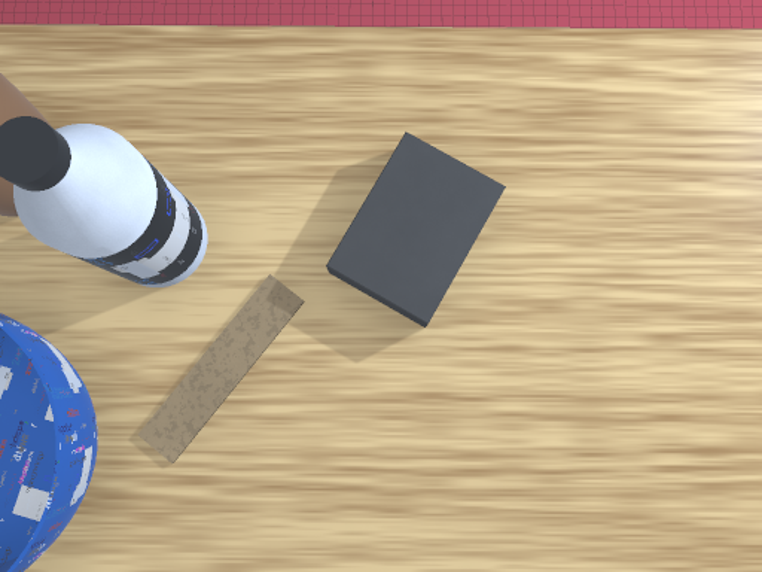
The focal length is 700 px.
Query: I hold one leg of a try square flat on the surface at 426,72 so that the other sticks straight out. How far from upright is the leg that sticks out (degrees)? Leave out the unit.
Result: 0
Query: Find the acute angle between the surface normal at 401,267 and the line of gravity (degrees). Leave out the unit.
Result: 0
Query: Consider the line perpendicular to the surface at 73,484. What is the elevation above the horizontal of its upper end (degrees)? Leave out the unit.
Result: 5
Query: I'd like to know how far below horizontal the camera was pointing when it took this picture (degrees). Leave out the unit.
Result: 82
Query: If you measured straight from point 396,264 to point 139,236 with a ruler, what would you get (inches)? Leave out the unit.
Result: 6.4
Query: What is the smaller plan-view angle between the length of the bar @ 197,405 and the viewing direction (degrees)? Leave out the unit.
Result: 37
